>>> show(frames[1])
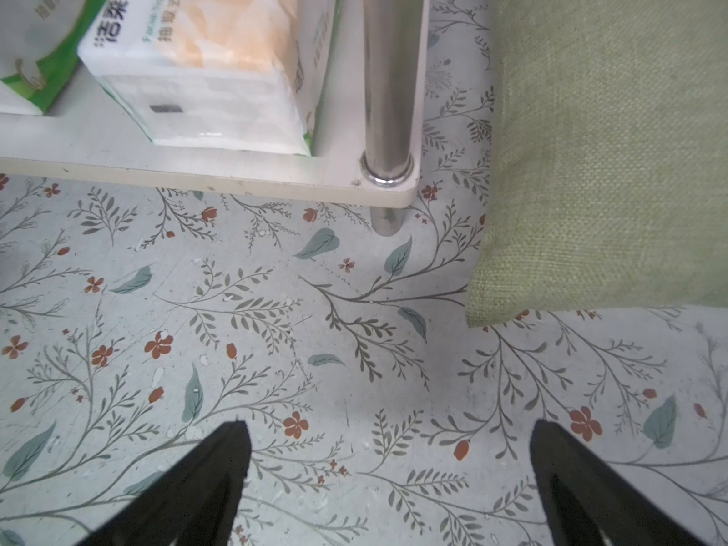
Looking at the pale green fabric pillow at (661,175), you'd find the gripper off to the left in this shot.
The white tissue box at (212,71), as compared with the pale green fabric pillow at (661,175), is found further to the left in the image.
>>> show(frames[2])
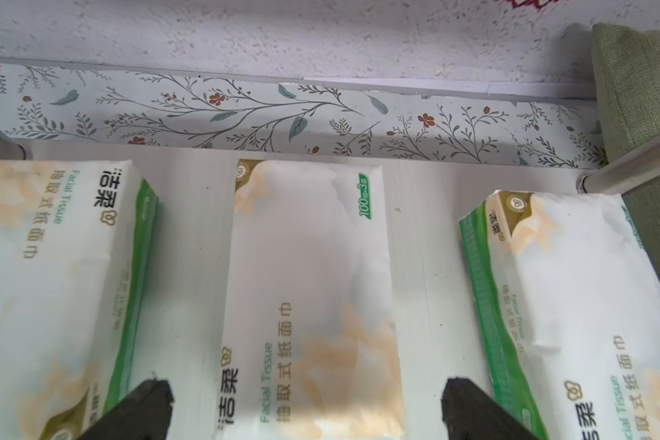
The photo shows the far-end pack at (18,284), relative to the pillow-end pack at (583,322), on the left.
